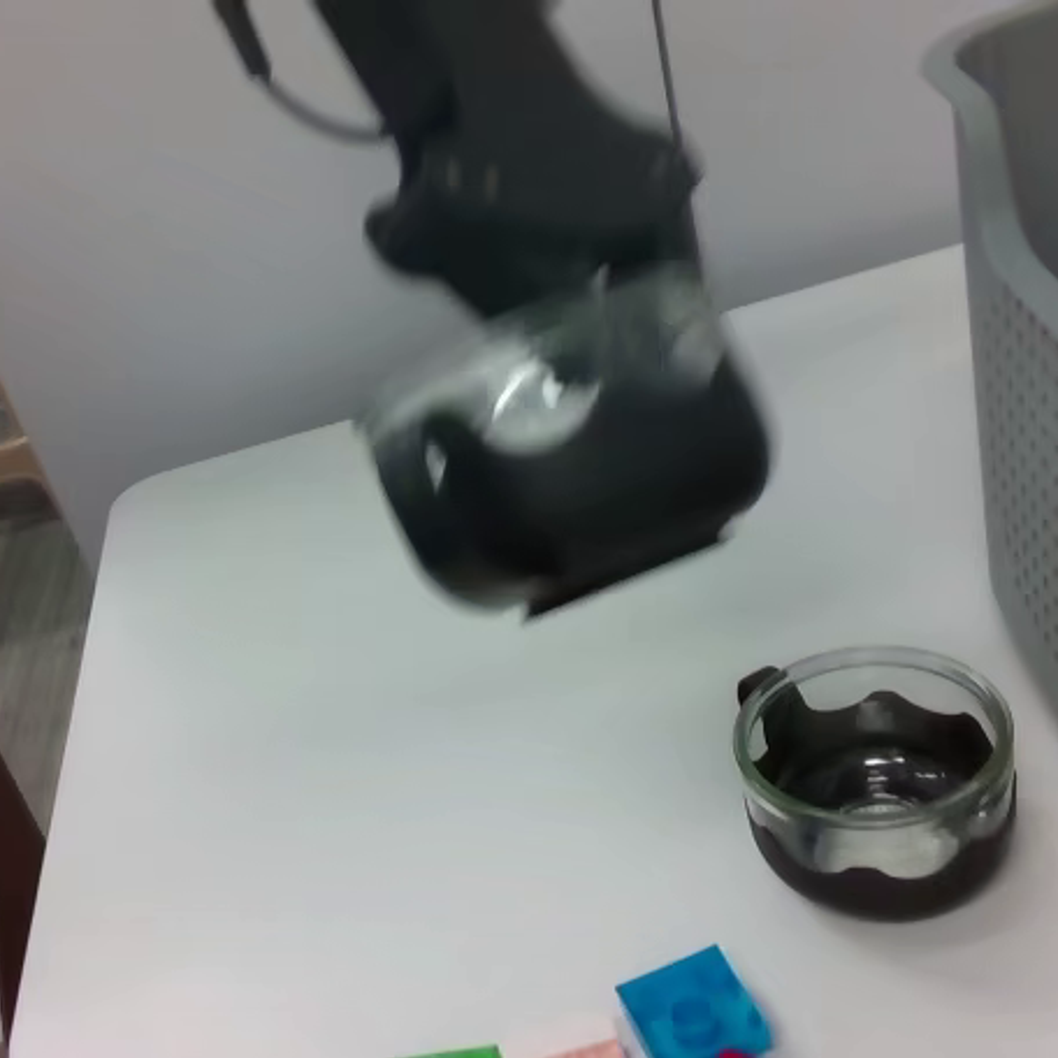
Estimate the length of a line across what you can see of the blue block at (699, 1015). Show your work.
Actual size ≈ 3.1 cm
Edges: (641, 1043), (746, 993)
Size in the image = √((746 - 641)² + (1043 - 993)²) = 116 px
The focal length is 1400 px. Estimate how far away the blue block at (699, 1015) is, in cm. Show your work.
Distance = focal length · actual size / size in the image = 1400 · 3.1 / 116 = 37.4 cm
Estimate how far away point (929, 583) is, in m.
0.52
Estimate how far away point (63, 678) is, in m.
1.95
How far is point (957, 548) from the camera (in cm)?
53.0
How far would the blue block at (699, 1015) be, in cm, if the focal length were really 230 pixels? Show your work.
Distance = focal length · actual size / size in the image = 230 · 3.1 / 116 = 6.1 cm
